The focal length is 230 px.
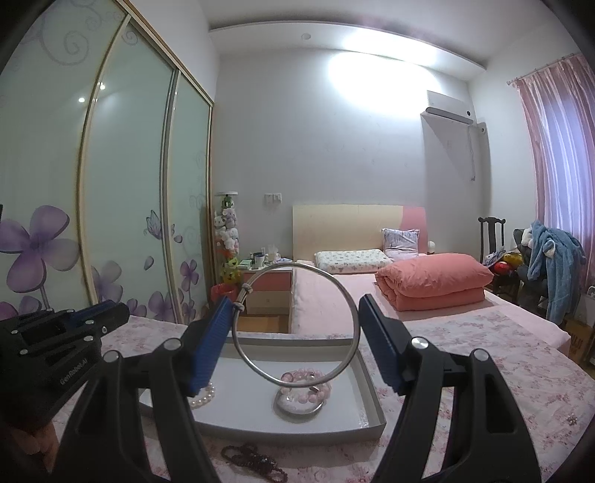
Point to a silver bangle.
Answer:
(298, 407)

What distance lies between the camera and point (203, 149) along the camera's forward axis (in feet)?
6.82

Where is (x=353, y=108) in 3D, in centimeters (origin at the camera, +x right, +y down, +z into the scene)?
(63.5, -149.2, 217.9)

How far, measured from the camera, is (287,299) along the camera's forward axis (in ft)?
6.80

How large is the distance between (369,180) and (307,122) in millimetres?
907

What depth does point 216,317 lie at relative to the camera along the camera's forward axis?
8.8 centimetres

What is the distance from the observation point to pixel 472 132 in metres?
2.18

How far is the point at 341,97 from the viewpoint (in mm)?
2162

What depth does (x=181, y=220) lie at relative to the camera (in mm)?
1719

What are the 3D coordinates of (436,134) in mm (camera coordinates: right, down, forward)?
(1719, -1334, 2202)

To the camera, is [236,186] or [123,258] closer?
[123,258]

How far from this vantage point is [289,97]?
2.17 metres

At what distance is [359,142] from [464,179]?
1.50 m

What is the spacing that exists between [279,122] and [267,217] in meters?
1.05

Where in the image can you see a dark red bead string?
(256,462)

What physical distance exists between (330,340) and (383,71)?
304.4cm

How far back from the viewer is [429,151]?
223.2 centimetres

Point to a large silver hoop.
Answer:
(296, 324)

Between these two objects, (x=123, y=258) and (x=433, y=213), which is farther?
(x=433, y=213)
